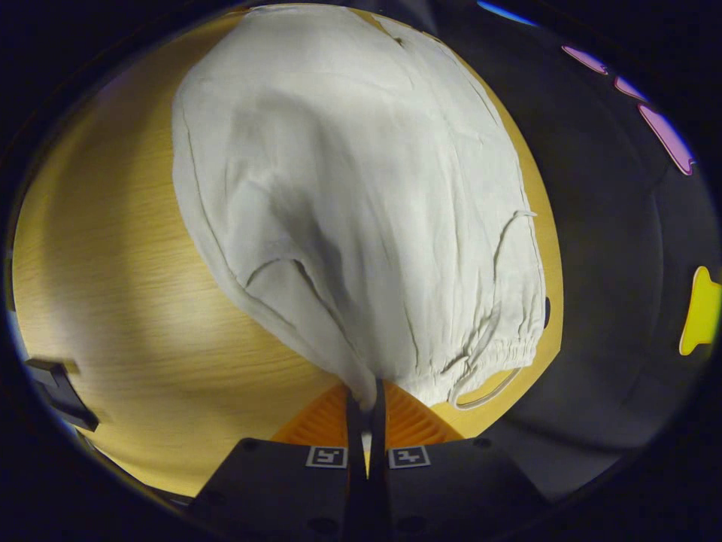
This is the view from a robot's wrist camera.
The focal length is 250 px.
pixel x=380, y=263 further than 100mm from cam -> yes
Report the point-to-point distance between pixel x=300, y=372 and pixel x=420, y=232. Reply in plain English. -> roughly 129mm
Estimate depth: pixel x=420, y=232. Reply in plain English. -> Pixel x=420, y=232 sits about 163mm away.
Say which is more distant from the camera: pixel x=502, y=182 or pixel x=353, y=277. Reply in plain English. -> The farther one is pixel x=502, y=182.
